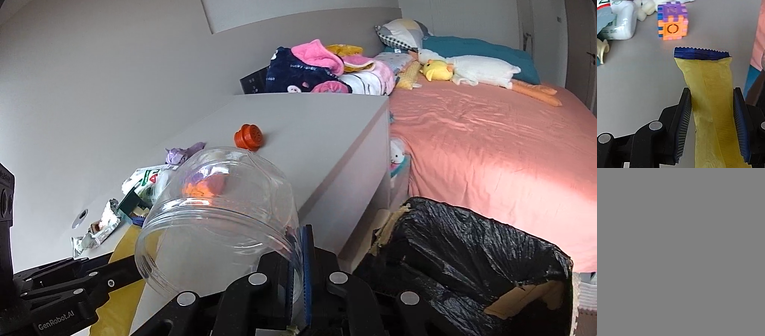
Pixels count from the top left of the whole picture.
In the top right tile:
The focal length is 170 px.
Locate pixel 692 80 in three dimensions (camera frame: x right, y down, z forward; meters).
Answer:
(0.008, -0.002, 0.115)

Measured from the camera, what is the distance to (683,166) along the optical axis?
156mm

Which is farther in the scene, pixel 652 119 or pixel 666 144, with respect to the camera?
pixel 652 119

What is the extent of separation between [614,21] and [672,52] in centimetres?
8.9

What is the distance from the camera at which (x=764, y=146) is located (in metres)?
0.070

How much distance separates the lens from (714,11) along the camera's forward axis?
27.6 cm

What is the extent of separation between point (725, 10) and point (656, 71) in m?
0.176

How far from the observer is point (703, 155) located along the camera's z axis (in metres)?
0.101

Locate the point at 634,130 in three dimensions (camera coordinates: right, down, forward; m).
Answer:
(-0.050, 0.050, 0.172)

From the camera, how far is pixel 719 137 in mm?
100

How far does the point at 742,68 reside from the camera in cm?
21.8

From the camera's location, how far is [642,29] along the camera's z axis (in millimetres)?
243

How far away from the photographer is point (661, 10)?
211 mm

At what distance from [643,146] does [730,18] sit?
10.34 inches

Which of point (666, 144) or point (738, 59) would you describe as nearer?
point (666, 144)

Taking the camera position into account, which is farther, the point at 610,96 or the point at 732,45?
the point at 732,45

